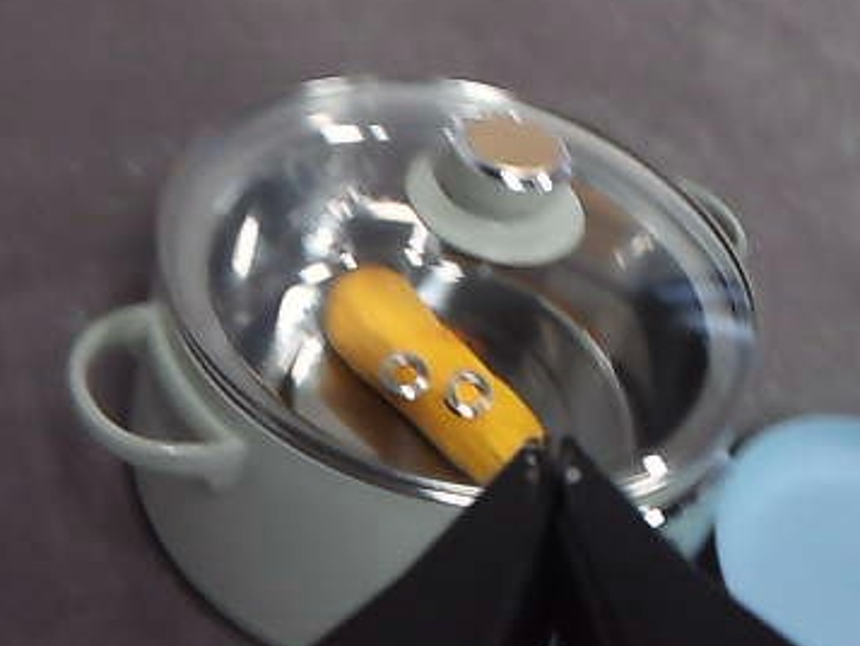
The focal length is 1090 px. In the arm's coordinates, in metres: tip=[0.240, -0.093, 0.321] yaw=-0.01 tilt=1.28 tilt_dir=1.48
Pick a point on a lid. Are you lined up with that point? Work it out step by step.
Lid: at (545, 242)
Spot straight below the gripper: below the picture
Gap right in the picture ≈ 0.034 m
Gap up in the picture ≈ 0.232 m
Picture right, in the arm's axes = (cos(yaw), sin(yaw)) = (cos(-0.01), sin(-0.01)) = (1.000, -0.010)
Picture up, in the arm's axes = (-sin(yaw), cos(yaw)) = (0.010, 1.000)
Move = gap right * picture right + gap up * picture up = 0.034 * (1.000, -0.010) + 0.232 * (0.010, 1.000) = (0.036, 0.232) m
Goal = tip + move = (0.240, -0.093) + (0.036, 0.232) = (0.276, 0.139) m
Distance to move = sqrt(0.036^2 + 0.232^2) = 0.235 m
Lined up (within 0.02 m)? 0.235 >= 0.02, so no
